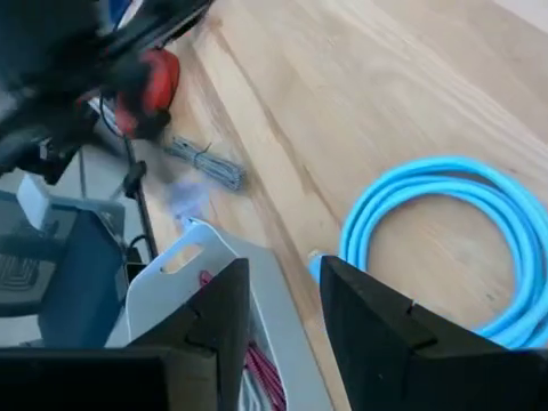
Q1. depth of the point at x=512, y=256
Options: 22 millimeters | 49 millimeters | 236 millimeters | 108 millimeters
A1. 236 millimeters

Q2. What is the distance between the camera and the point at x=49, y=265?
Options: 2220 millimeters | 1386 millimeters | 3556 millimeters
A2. 1386 millimeters

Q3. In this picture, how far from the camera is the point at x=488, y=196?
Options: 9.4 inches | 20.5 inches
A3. 9.4 inches

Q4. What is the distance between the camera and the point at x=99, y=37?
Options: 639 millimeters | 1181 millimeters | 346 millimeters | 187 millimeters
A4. 187 millimeters

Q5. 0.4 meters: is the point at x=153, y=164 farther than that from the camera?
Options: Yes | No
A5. Yes

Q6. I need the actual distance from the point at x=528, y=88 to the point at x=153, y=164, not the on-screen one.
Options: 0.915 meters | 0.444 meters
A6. 0.444 meters

